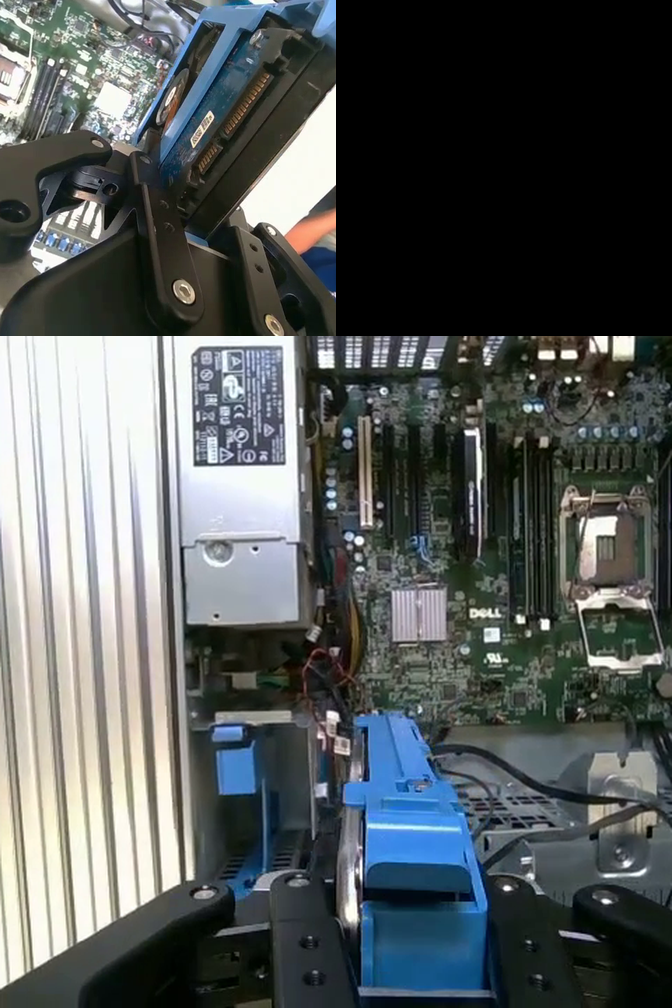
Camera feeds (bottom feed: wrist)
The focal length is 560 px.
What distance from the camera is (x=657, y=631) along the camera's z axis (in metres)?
0.455

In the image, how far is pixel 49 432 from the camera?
47.1 cm

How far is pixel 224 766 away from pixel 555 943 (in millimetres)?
257

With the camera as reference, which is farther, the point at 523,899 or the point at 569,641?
the point at 569,641

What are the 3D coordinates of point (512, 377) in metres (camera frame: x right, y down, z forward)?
(0.144, -0.240, 0.449)

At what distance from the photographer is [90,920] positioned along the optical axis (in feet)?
1.609

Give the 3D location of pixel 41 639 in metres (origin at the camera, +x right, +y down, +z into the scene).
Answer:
(-0.256, -0.029, 0.483)

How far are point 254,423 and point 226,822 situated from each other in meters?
0.263

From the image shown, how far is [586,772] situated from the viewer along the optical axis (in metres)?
0.383

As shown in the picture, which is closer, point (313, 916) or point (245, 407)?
point (313, 916)

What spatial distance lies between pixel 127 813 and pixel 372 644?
0.262m

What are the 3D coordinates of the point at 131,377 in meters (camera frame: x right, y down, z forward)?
(-0.171, -0.248, 0.468)

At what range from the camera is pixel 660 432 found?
1.469 ft

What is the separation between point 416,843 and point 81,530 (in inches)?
18.33

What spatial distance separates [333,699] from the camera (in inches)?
15.56

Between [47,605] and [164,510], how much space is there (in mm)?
238

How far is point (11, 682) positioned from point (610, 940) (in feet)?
1.685

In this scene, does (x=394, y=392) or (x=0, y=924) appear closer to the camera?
(x=394, y=392)

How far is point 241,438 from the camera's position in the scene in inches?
12.11

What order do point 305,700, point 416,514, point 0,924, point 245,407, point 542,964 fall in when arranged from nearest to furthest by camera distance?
1. point 542,964
2. point 245,407
3. point 305,700
4. point 416,514
5. point 0,924

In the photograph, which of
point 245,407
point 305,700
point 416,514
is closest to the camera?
point 245,407

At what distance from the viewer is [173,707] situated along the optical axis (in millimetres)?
313

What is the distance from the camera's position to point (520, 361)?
448mm
